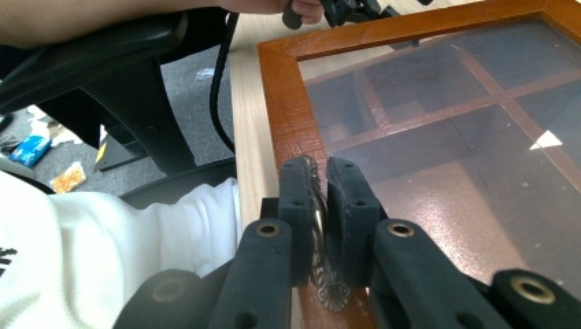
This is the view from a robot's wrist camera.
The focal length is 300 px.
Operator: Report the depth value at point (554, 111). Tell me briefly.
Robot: The depth of point (554, 111) is 6.9 inches.
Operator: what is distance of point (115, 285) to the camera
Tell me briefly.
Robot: From where the picture was taken, point (115, 285) is about 9.6 inches away.
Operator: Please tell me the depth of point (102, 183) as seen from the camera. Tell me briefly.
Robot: From where the picture was taken, point (102, 183) is about 48.0 inches away.
